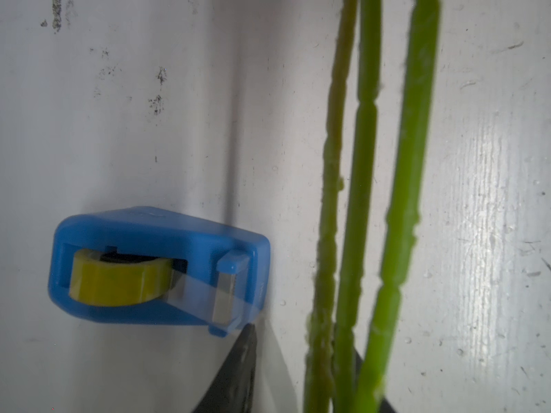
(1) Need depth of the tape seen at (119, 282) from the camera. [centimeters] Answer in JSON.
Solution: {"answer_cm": 11.8}
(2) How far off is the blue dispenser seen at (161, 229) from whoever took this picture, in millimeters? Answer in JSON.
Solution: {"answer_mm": 136}
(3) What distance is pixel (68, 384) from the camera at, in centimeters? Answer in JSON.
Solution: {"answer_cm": 20.0}
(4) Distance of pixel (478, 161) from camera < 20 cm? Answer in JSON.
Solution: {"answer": true}
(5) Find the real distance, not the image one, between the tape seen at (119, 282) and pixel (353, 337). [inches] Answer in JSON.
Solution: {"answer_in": 5.4}
